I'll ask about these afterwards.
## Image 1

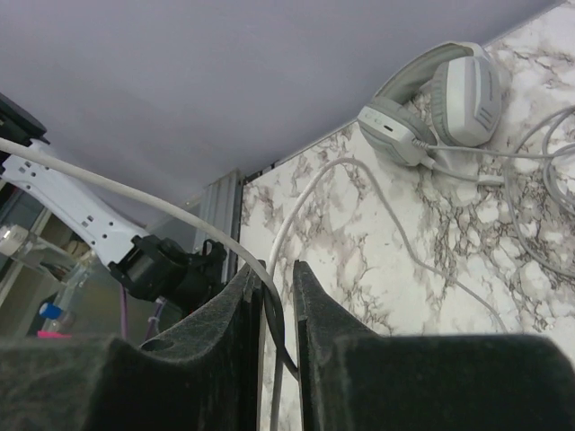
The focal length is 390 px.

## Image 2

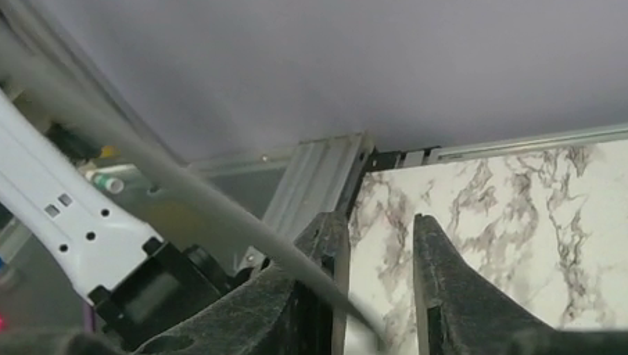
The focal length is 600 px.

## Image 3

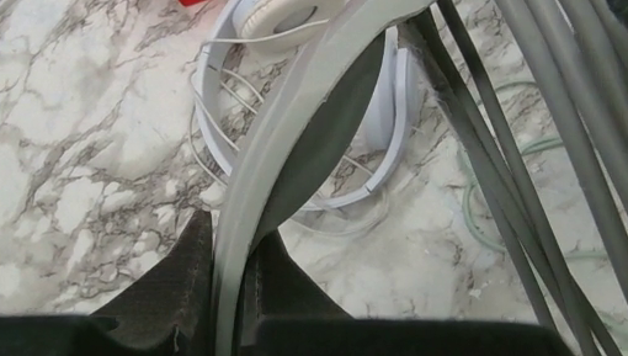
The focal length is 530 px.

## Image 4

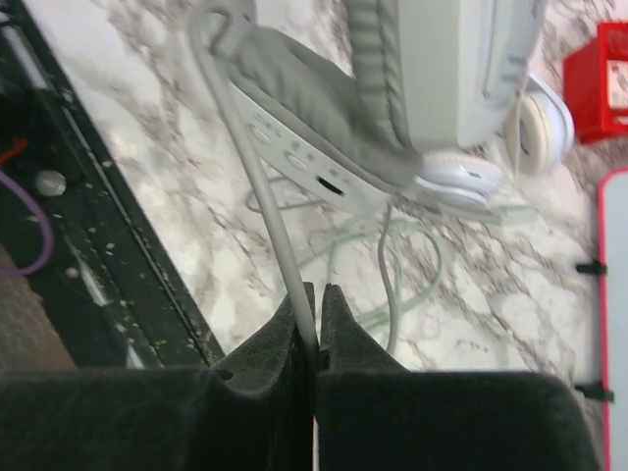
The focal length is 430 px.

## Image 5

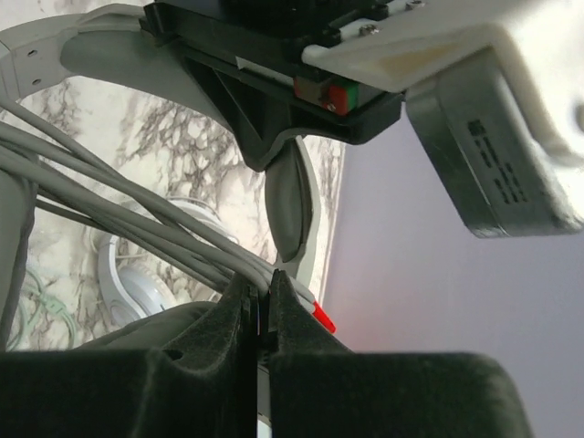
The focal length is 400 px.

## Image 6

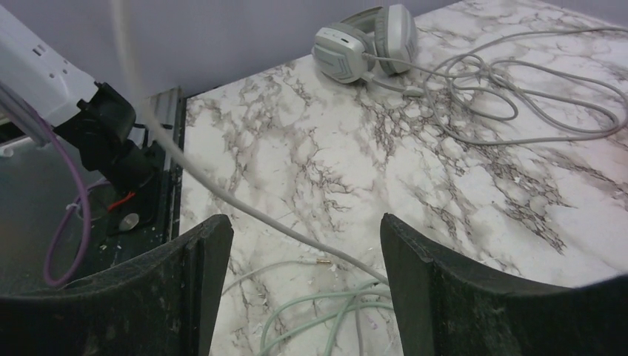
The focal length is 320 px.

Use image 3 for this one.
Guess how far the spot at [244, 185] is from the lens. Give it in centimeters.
10.0 centimeters.

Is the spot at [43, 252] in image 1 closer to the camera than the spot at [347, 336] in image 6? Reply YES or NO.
NO.

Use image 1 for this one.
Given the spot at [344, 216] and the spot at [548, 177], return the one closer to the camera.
The spot at [548, 177].

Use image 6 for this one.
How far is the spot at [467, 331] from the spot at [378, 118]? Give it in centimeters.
43.6 centimeters.

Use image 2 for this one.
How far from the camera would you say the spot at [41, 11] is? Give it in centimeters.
72.5 centimeters.

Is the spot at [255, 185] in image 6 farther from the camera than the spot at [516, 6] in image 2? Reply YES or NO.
NO.

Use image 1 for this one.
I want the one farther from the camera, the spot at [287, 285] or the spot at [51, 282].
The spot at [51, 282].

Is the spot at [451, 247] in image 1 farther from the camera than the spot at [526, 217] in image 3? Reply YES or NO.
YES.

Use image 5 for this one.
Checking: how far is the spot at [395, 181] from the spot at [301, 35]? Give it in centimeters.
66.6 centimeters.

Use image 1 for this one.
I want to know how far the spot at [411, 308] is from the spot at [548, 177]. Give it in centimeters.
19.7 centimeters.

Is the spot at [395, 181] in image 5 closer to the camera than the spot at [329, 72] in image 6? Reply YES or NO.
NO.

